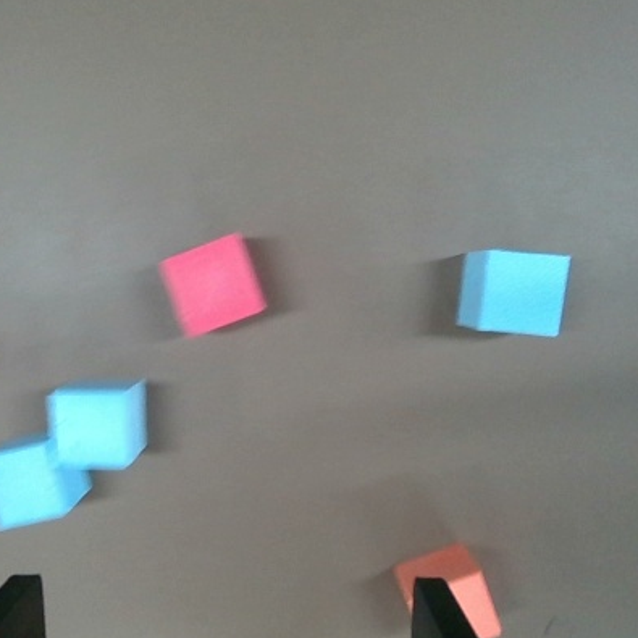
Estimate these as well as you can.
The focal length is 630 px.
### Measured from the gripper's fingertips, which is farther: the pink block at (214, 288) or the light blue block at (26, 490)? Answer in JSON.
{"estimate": "light blue block"}

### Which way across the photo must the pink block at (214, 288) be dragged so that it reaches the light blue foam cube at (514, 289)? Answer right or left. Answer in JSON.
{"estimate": "right"}

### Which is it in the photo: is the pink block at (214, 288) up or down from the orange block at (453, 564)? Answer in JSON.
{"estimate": "up"}

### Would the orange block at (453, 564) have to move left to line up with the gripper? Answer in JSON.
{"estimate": true}

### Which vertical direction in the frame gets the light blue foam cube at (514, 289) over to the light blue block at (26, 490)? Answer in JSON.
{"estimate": "down"}

